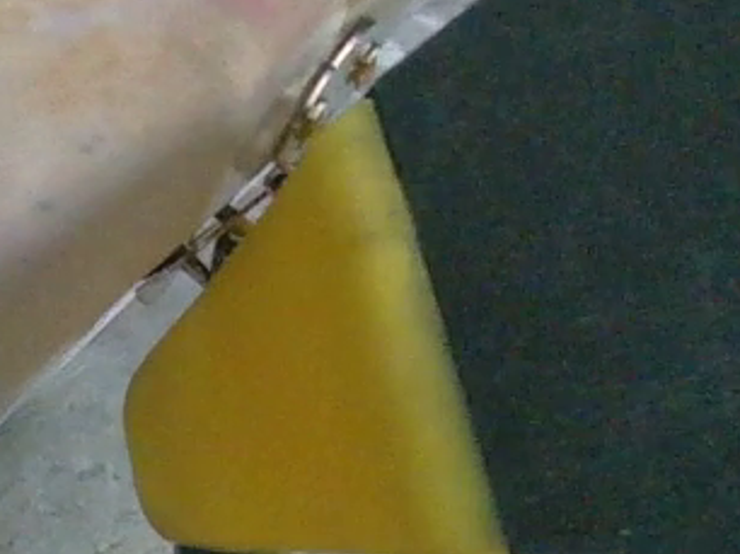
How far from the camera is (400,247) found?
0.07 m

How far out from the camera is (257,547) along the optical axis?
0.08 metres

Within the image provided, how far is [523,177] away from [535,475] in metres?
0.02

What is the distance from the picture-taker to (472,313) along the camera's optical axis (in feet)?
0.22

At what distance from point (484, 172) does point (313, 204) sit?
13 mm

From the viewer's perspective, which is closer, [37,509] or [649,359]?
[649,359]

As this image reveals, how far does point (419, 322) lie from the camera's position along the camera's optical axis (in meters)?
0.07

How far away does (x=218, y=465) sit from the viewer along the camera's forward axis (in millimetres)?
79

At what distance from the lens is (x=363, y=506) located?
0.07 metres

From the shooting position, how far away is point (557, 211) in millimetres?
67

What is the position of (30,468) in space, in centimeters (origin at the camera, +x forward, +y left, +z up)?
(13.0, 4.9, -2.7)

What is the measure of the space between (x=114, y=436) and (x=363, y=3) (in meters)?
0.08

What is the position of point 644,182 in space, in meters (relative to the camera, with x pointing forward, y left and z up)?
(0.066, -0.018, 0.006)

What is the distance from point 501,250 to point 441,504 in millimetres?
18

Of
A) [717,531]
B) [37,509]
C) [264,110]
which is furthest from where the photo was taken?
[37,509]

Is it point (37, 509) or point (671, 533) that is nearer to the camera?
point (671, 533)

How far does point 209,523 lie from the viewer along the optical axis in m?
0.08

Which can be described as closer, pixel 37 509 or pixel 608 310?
pixel 608 310

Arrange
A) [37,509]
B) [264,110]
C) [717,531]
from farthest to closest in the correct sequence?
[37,509] > [264,110] > [717,531]

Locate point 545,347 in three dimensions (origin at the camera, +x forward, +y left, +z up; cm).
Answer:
(6.5, -1.1, -0.5)

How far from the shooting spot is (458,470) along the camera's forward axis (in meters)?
0.06
